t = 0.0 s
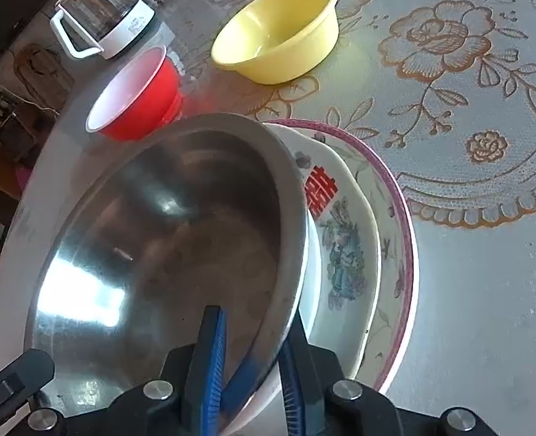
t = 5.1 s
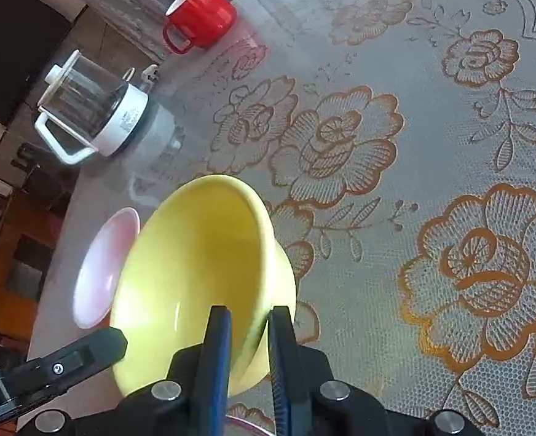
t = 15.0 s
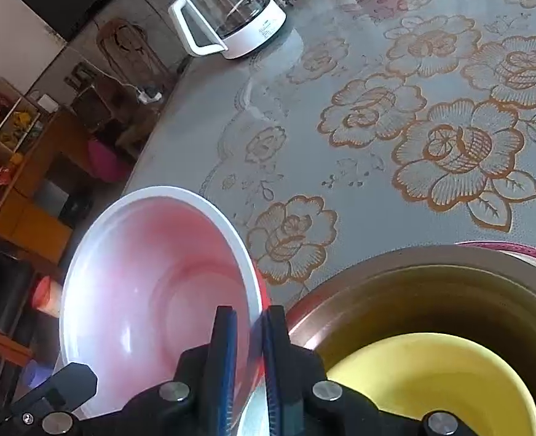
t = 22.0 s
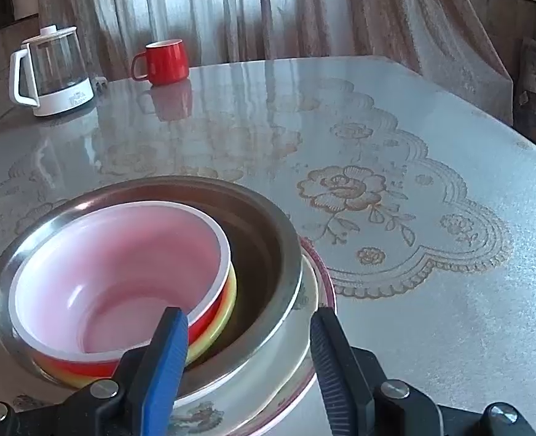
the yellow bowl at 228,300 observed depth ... 168 millimetres
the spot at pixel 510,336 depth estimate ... 206 millimetres
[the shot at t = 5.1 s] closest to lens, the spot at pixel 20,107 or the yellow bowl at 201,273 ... the yellow bowl at 201,273
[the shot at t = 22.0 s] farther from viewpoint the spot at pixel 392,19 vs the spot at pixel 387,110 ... the spot at pixel 392,19
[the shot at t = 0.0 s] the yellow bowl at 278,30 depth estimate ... 313 millimetres
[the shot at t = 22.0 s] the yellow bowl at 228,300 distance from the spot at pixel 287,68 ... 711 millimetres
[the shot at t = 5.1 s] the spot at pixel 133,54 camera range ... 1796 millimetres
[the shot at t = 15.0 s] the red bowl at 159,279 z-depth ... 190 millimetres
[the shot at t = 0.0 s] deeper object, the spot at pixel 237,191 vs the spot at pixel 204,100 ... the spot at pixel 204,100
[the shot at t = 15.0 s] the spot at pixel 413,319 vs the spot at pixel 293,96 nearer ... the spot at pixel 413,319
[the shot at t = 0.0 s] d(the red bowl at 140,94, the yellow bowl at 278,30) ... 138 millimetres
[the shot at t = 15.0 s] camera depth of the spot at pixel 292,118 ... 416 millimetres
